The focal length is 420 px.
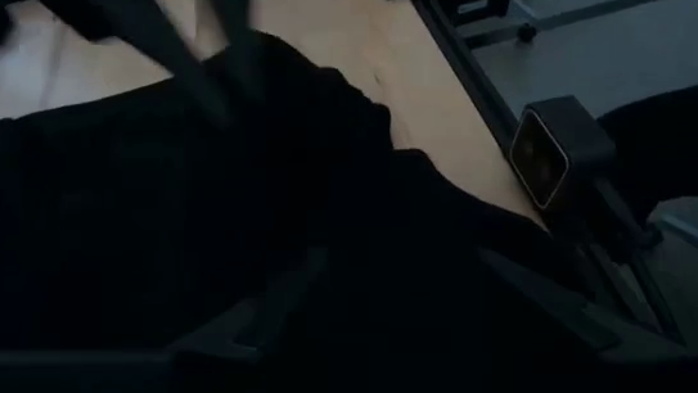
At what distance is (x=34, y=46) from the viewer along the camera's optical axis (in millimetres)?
429

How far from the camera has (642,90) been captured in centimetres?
125.1

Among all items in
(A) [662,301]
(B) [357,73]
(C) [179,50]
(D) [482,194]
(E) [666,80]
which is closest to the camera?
(C) [179,50]

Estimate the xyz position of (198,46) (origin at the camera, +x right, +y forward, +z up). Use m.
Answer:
(-0.136, 0.385, 0.136)

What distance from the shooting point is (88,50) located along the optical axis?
41.0 centimetres

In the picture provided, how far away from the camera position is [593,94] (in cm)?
127.8

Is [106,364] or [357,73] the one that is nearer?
[106,364]

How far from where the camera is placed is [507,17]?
155.2 cm

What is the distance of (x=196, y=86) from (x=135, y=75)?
0.298 m

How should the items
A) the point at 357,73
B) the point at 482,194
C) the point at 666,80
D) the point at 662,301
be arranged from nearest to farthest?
1. the point at 662,301
2. the point at 482,194
3. the point at 357,73
4. the point at 666,80

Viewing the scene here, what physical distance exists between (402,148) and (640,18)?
166.0 cm

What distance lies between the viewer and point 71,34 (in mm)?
434

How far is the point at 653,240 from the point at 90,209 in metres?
0.297

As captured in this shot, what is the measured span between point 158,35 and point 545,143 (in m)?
0.174

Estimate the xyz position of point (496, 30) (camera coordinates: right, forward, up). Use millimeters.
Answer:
(555, 1525, 624)

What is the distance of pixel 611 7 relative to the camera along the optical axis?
149.6cm

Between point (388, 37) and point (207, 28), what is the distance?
17.6cm

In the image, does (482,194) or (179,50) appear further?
(482,194)

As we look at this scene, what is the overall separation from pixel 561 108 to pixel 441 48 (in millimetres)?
149

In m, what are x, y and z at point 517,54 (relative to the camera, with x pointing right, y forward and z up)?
(0.596, 1.434, 0.502)

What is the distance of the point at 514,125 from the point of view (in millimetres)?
272

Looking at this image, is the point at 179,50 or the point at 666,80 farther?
the point at 666,80

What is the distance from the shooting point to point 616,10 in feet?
4.845
